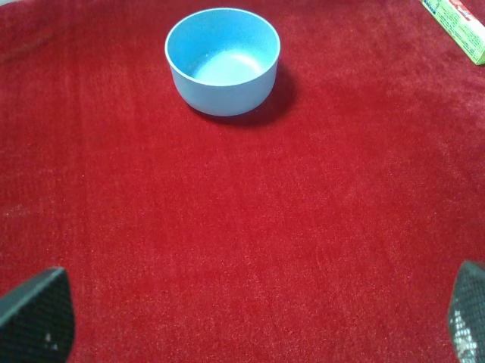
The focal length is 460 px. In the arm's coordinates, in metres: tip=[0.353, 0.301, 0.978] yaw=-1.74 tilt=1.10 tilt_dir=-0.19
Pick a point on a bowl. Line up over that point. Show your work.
Bowl: pixel (221, 49)
Spot straight below the gripper: below the picture
Error right in the picture ≈ -0.021 m
Error up in the picture ≈ 0.386 m
Picture right, in the arm's axes = (cos(yaw), sin(yaw)) = (cos(-1.74), sin(-1.74)) = (-0.168, -0.986)
Picture up, in the arm's axes = (-sin(yaw), cos(yaw)) = (0.986, -0.168)
Move = error right * picture right + error up * picture up = -0.021 * (-0.168, -0.986) + 0.386 * (0.986, -0.168) = (0.384, -0.044) m
Target = tip + move = (0.353, 0.301) + (0.384, -0.044) = (0.737, 0.257) m
Distance to move = sqrt(0.384^2 + (-0.044)^2) = 0.387 m
Lined up already (within 0.02 m)? 0.387 >= 0.02, so no
